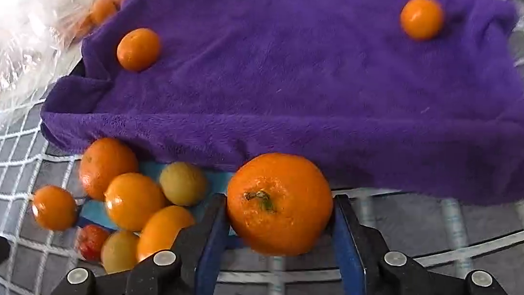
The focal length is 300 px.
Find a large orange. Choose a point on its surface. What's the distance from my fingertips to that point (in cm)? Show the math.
Where the fingertips would meet: at (281, 208), depth ≈ 12.9 cm
Large orange: at (280, 203), depth ≈ 9.9 cm
Forward = object depth - fingertip depth = 9.9 - 12.9 = -3.0 cm
Right of the fingertips ≈ -0.1 cm
Down from the fingertips ≈ -1.0 cm
Total distance = √(forward² + right² + down²) = √((-3.0)² + (-0.1)² + (-1.0)²) = 3.2 cm
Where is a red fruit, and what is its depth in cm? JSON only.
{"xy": [92, 243], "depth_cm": 12.9}
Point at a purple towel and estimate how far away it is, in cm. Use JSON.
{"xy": [323, 78], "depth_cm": 18.4}
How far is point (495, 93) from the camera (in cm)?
13.2
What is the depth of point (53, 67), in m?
0.270
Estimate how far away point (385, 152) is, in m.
0.120
